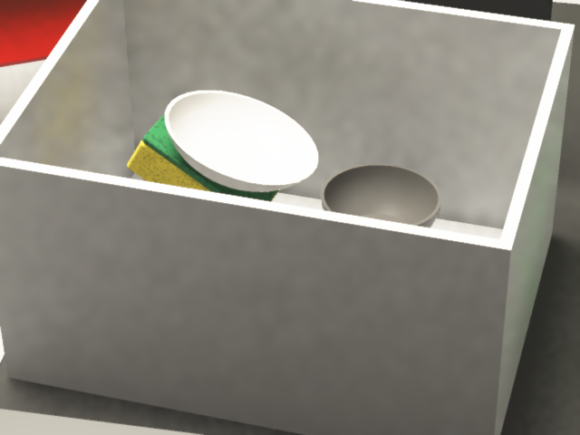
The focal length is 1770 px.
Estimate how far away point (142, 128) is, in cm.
163.2
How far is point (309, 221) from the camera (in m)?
1.260
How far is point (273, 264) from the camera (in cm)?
129.4
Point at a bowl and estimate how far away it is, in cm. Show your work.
Position in the image: (240, 140)
Edge pixels: (165, 114), (313, 170)
Span in pixels = sqrt((313 - 165)^2 + (170 - 114)^2) = 158 px
Physical span: about 12.5 cm
Depth = focal length * physical span / span in pixels = 1770 * 12.5 / 158 = 140.0 cm
